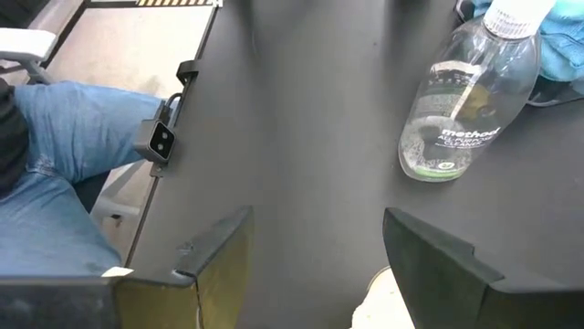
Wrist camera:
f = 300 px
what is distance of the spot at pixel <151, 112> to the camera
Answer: 798 mm.
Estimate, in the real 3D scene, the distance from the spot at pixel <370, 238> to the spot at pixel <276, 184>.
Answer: 134 mm.
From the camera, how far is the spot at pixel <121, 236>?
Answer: 1234 mm.
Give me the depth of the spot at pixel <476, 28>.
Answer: 212 mm.
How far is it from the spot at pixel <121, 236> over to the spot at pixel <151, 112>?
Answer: 703 mm.
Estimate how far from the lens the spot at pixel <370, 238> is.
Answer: 342 mm.
